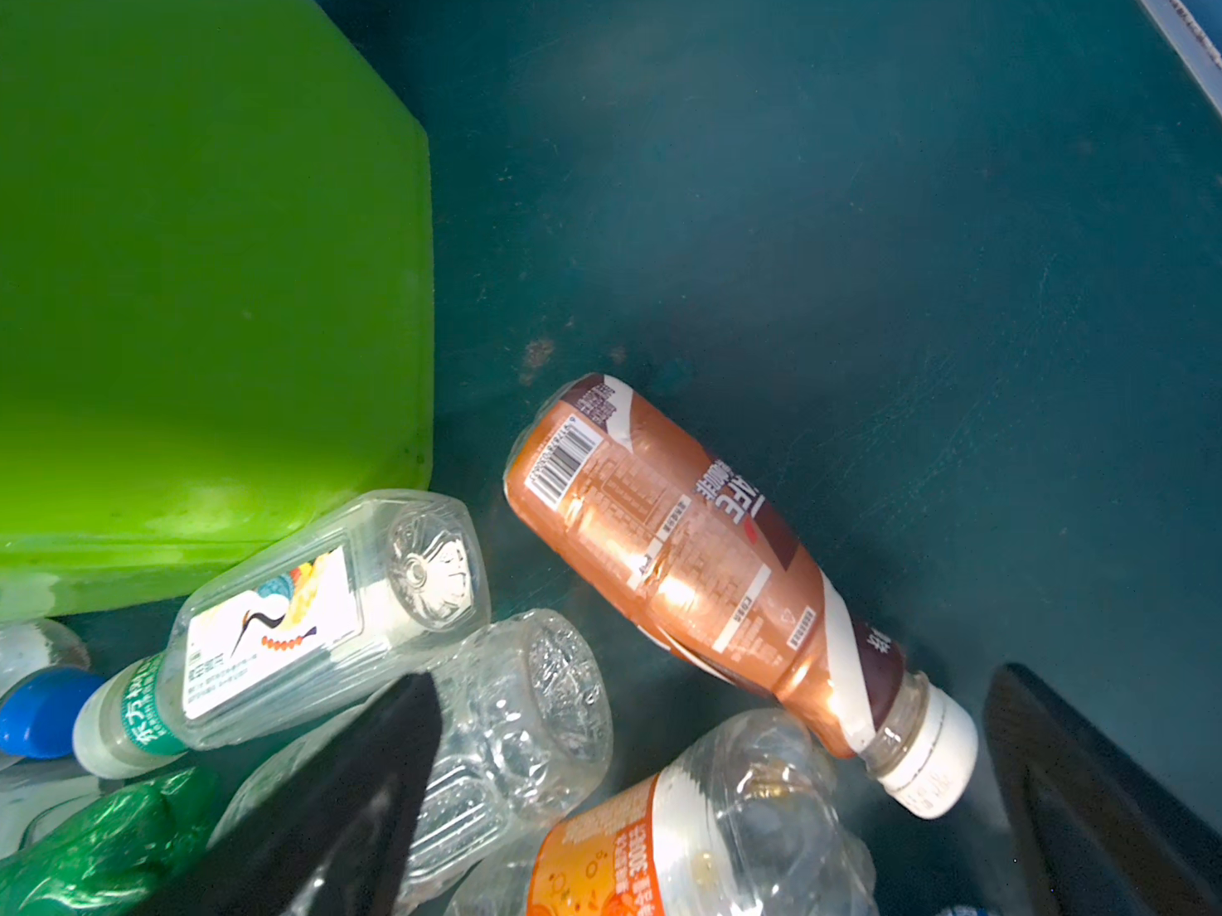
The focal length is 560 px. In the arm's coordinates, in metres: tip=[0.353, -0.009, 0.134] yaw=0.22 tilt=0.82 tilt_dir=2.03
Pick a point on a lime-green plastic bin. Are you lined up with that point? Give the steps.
Lime-green plastic bin: at (154, 268)
Spot straight below the gripper: (748, 647)
Gap right in the image ~ -0.149 m
Gap up in the image ~ 0.094 m
Image right, in the arm's axes = (cos(yaw), sin(yaw)) = (cos(0.22), sin(0.22)) = (0.976, 0.218)
Image up, in the arm's axes = (-sin(yaw), cos(yaw)) = (-0.218, 0.976)
Move = gap right * image right + gap up * image up = -0.149 * (0.976, 0.218) + 0.094 * (-0.218, 0.976) = (-0.166, 0.059) m
Goal = tip + move = (0.353, -0.009) + (-0.166, 0.059) = (0.187, 0.050) m
Distance to move = sqrt((-0.166)**2 + 0.059**2) = 0.176 m
Lined up (within 0.02 m)? 0.176 >= 0.02, so no
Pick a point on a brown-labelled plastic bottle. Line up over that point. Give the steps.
Brown-labelled plastic bottle: at (672, 551)
Spot straight below the gripper: (748, 647)
Gap right in the image ~ -0.020 m
Gap up in the image ~ 0.025 m
Image right, in the arm's axes = (cos(yaw), sin(yaw)) = (cos(0.22), sin(0.22)) = (0.976, 0.218)
Image up, in the arm's axes = (-sin(yaw), cos(yaw)) = (-0.218, 0.976)
Move = gap right * image right + gap up * image up = -0.020 * (0.976, 0.218) + 0.025 * (-0.218, 0.976) = (-0.025, 0.020) m
Goal = tip + move = (0.353, -0.009) + (-0.025, 0.020) = (0.328, 0.011) m
Distance to move = sqrt((-0.025)**2 + 0.020**2) = 0.032 m
Lined up already (within 0.02 m)? 0.032 >= 0.02, so no
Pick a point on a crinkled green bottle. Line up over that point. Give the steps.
Crinkled green bottle: at (85, 862)
Spot straight below the gripper: (748, 647)
Gap right in the image ~ -0.230 m
Gap up in the image ~ -0.067 m
Image right, in the arm's axes = (cos(yaw), sin(yaw)) = (cos(0.22), sin(0.22)) = (0.976, 0.218)
Image up, in the arm's axes = (-sin(yaw), cos(yaw)) = (-0.218, 0.976)
Move = gap right * image right + gap up * image up = -0.230 * (0.976, 0.218) + (-0.067) * (-0.218, 0.976) = (-0.210, -0.116) m
Goal = tip + move = (0.353, -0.009) + (-0.210, -0.116) = (0.143, -0.125) m
Distance to move = sqrt((-0.210)**2 + (-0.116)**2) = 0.240 m
Lined up already (within 0.02 m)? 0.240 >= 0.02, so no
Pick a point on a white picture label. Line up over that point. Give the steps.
White picture label: at (301, 620)
Spot straight below the gripper: (748, 647)
Gap right in the image ~ -0.147 m
Gap up in the image ~ 0.006 m
Image right, in the arm's axes = (cos(yaw), sin(yaw)) = (cos(0.22), sin(0.22)) = (0.976, 0.218)
Image up, in the arm's axes = (-sin(yaw), cos(yaw)) = (-0.218, 0.976)
Move = gap right * image right + gap up * image up = -0.147 * (0.976, 0.218) + 0.006 * (-0.218, 0.976) = (-0.145, -0.026) m
Goal = tip + move = (0.353, -0.009) + (-0.145, -0.026) = (0.208, -0.035) m
Distance to move = sqrt((-0.145)**2 + (-0.026)**2) = 0.147 m
Lined up already (within 0.02 m)? 0.147 >= 0.02, so no
